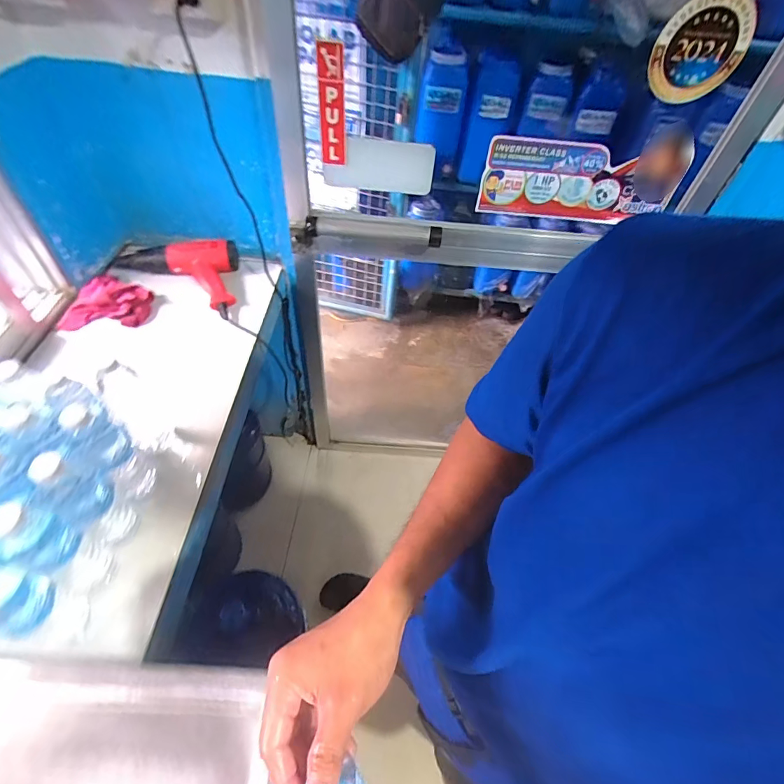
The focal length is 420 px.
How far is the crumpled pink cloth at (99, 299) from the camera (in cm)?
90.5
